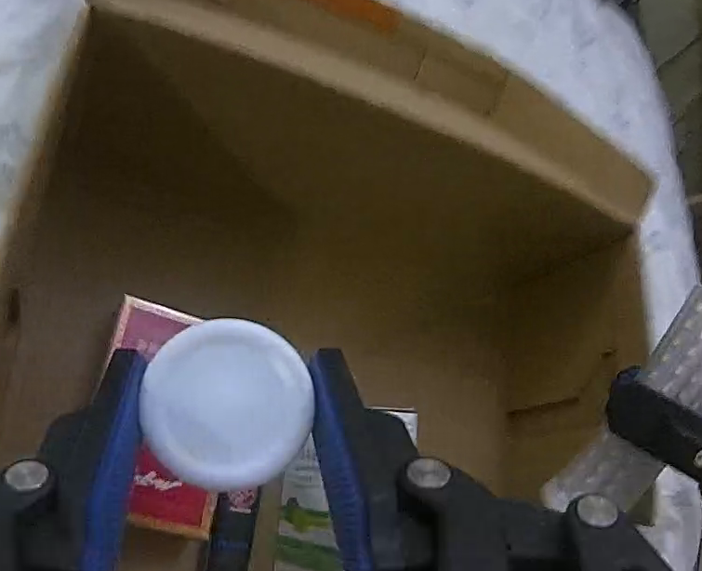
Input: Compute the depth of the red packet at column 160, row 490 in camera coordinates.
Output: roughly 19 centimetres
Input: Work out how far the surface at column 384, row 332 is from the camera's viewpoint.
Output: roughly 30 centimetres
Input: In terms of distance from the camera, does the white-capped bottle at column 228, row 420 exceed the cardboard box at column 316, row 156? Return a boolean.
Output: false
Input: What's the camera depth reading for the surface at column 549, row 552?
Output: roughly 8 centimetres
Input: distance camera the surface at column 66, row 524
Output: roughly 7 centimetres
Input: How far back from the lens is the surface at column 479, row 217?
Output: roughly 27 centimetres
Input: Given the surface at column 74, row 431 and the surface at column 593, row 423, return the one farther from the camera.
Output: the surface at column 593, row 423
